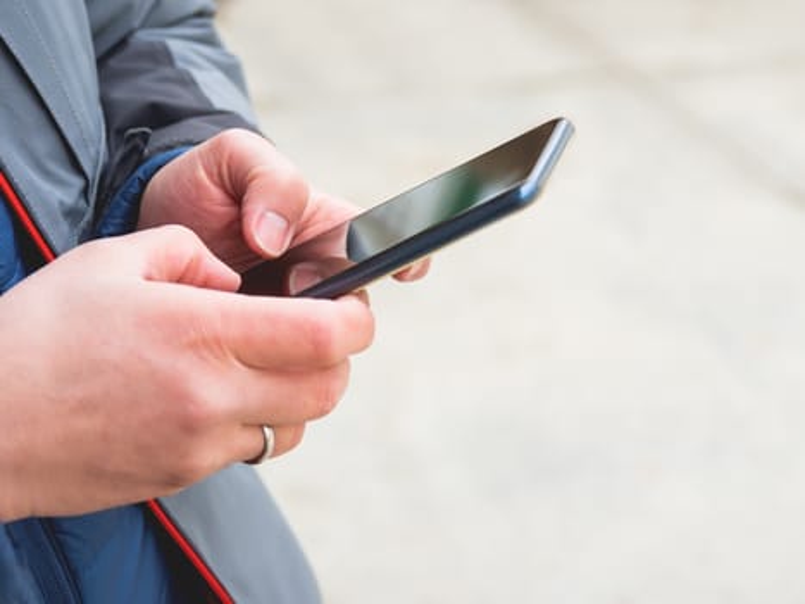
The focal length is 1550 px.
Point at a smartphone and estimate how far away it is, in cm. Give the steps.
Pixel: (418, 221)
Endpoints: (242, 290), (569, 135)
Size in the image = sqrt((569 - 242)^2 + (290 - 135)^2) = 362 px
Real size ≈ 13.0 cm
Depth = focal length * real size / size in the image = 1550 * 13.0 / 362 = 55.7 cm
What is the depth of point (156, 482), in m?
0.531
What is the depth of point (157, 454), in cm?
52.0
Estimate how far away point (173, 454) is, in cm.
52.1
